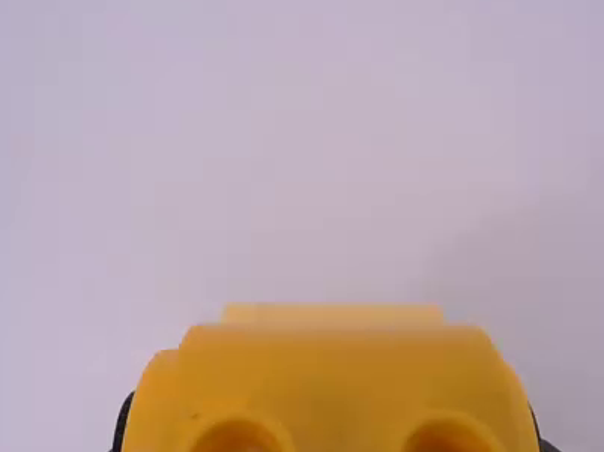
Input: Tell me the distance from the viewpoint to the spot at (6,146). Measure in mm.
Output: That's 195 millimetres.
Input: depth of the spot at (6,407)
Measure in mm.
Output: The spot at (6,407) sits about 167 millimetres away.
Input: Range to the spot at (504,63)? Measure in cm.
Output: About 23 centimetres.
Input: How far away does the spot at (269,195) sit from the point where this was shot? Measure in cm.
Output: I'd say 20 centimetres.
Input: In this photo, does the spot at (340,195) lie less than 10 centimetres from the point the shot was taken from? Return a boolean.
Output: false
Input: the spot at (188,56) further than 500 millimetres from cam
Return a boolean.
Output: false
